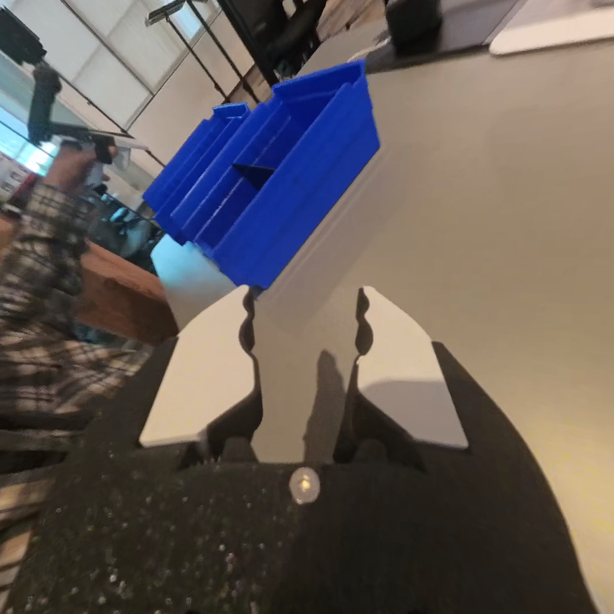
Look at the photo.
Question: does the camera sit more than 0.1 meters from the blue bins seen at (x=292, y=186)
Answer: Yes

Question: How far into the scene is the plaid garment seen at (x=43, y=265), counting from the camera? Answer in a sentence.
Answer: The distance between the lens and the plaid garment seen at (x=43, y=265) is 0.456 meters.

Question: For point (x=48, y=200) and point (x=552, y=542), which is farther from the camera? Answer in a sentence.
Answer: Between point (x=48, y=200) and point (x=552, y=542), the one lying at greater depth is point (x=48, y=200).

